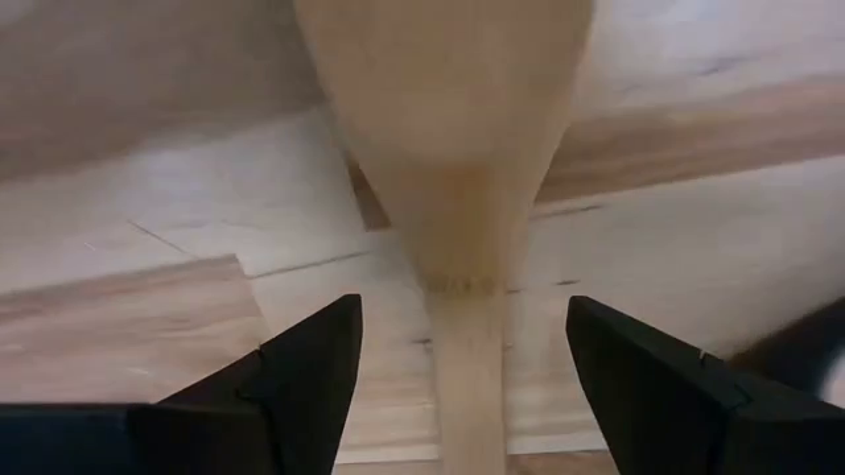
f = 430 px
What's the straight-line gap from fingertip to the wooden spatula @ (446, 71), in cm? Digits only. 5.8
